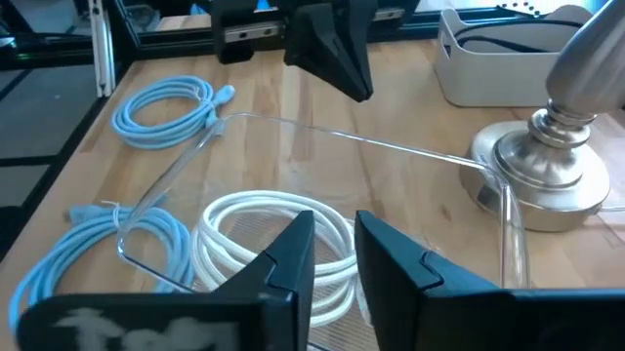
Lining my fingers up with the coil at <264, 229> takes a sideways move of 6cm left.
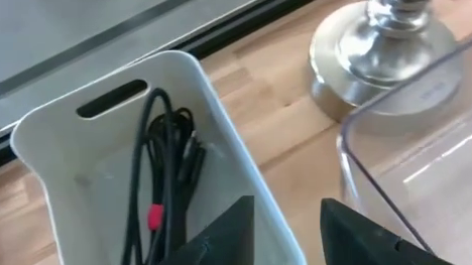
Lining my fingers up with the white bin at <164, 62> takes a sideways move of 8cm left.
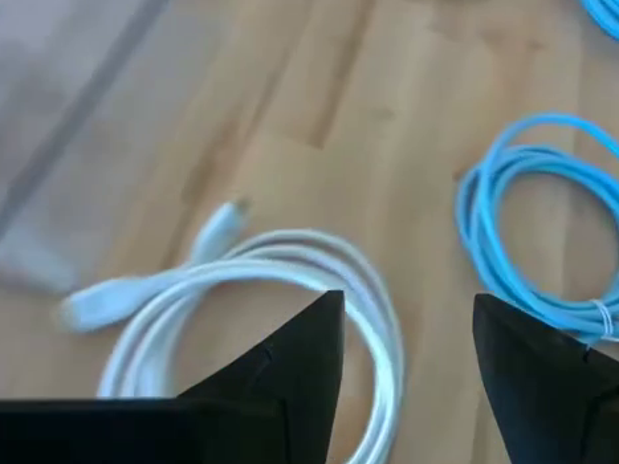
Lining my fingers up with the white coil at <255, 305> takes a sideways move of 7cm left.
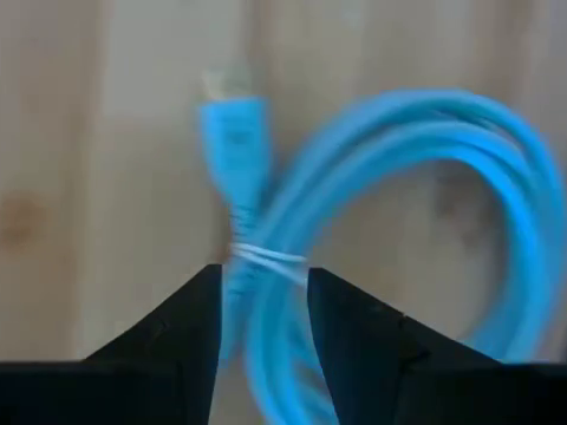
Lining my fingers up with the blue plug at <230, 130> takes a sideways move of 1cm left.
